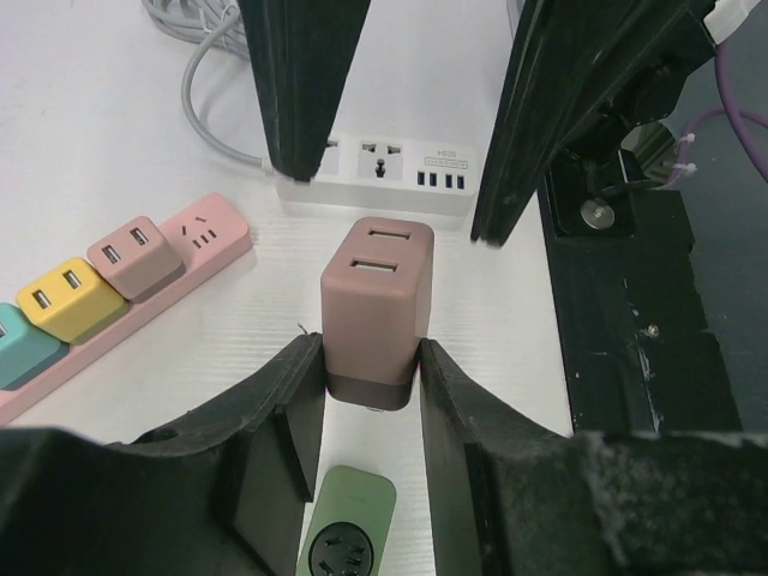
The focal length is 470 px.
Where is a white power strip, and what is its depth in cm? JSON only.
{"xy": [369, 173], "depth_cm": 35.5}
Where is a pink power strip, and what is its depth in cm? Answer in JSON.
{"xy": [207, 233], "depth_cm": 32.8}
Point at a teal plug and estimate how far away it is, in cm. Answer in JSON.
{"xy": [30, 351], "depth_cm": 25.8}
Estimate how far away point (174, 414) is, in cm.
30.8
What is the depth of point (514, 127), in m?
0.092
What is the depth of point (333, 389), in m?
0.140
